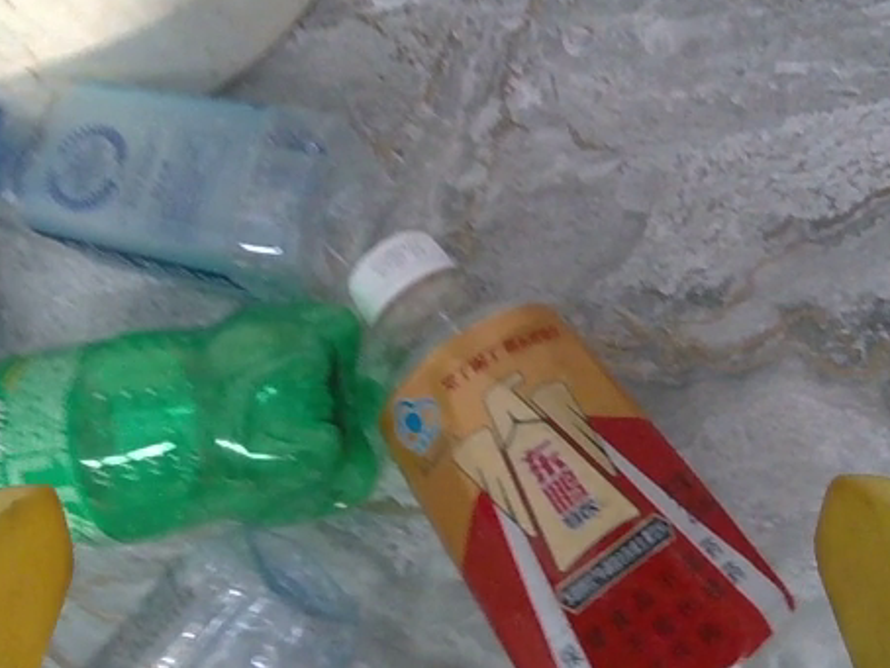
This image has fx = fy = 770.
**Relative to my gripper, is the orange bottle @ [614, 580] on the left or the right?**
Right.

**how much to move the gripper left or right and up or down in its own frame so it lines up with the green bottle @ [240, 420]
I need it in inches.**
Left: 2.0 in and down: 2.2 in.

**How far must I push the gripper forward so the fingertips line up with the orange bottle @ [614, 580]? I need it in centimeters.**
4.2 cm.

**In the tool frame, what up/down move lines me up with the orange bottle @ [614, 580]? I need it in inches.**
Down: 2.4 in.

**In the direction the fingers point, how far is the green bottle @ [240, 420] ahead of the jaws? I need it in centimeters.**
8.8 cm.

